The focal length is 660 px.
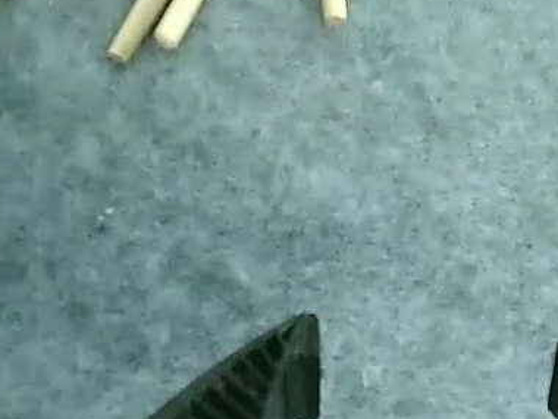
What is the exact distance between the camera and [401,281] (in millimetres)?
152

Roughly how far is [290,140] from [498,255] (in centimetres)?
5.7

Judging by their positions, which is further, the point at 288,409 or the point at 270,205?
the point at 270,205

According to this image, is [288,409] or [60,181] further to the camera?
[60,181]

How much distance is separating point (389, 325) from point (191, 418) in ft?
0.212

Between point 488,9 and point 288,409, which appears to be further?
point 488,9

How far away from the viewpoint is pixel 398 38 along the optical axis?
16.3 centimetres

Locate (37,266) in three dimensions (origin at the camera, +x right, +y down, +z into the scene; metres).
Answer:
(-0.050, 0.012, 0.146)

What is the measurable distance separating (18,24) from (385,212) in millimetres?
92

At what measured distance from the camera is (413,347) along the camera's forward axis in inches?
5.89

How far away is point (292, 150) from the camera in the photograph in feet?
0.511

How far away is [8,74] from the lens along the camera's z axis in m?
0.153

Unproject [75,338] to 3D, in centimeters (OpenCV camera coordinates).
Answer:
(-4.1, 2.7, 14.4)

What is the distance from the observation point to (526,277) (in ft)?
0.507

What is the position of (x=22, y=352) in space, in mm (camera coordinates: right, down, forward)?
(-51, 29, 143)

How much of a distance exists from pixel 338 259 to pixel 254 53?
5.3cm

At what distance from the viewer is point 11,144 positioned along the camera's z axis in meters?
0.150

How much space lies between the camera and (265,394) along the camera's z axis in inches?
4.10

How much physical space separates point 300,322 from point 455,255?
5.1cm

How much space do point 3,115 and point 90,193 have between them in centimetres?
2.5

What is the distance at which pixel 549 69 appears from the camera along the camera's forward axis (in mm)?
166
